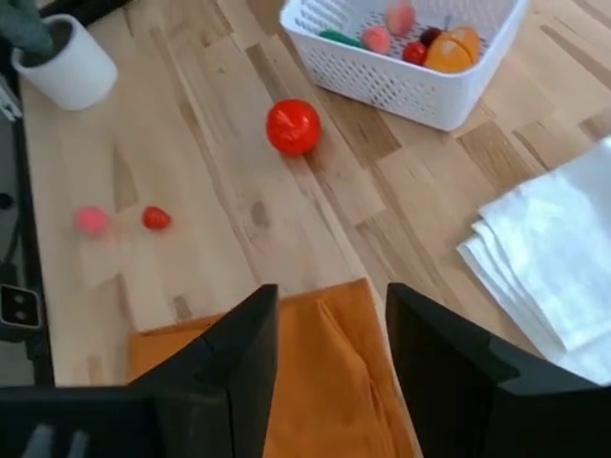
Q: What is the distance between the camera and pixel (462, 402)? (in mm) Number only.
A: 67
Q: Is pixel (499, 178) in excess of 200 mm from the lens? Answer yes or no.
A: yes
Q: What is the depth value of pixel (449, 190)? (in mm) Number only.
A: 369
Q: pixel (526, 368) further from lens than pixel (596, 277)
Answer yes or no.
A: no
Q: How far from the camera would you say pixel (547, 107) is? (in mm) Number only.
A: 377
Q: How far is pixel (99, 328) from where the picture was taken? (in mm) Number only.
A: 405
Q: Report the point-to-point distance between pixel (526, 368) and pixel (547, 107). (in mm) Number only.
A: 389
